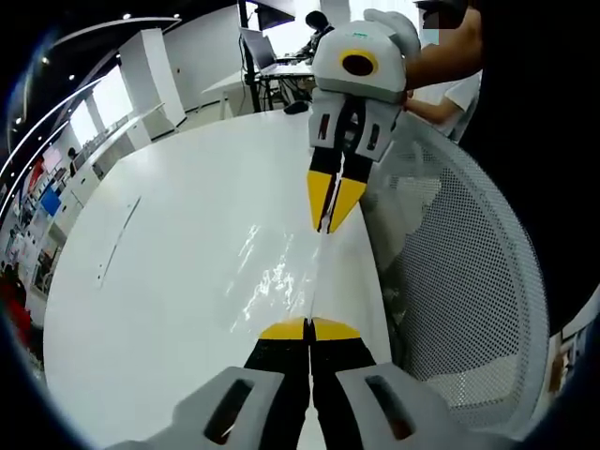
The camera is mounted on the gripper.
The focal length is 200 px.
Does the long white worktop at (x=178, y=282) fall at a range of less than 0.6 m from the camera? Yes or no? Yes.
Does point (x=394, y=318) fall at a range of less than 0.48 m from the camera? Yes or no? Yes.
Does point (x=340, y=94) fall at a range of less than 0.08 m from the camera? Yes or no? No.
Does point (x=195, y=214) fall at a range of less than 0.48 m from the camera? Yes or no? Yes.
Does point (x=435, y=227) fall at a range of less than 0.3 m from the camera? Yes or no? Yes.
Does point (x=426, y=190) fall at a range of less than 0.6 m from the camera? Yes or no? Yes.
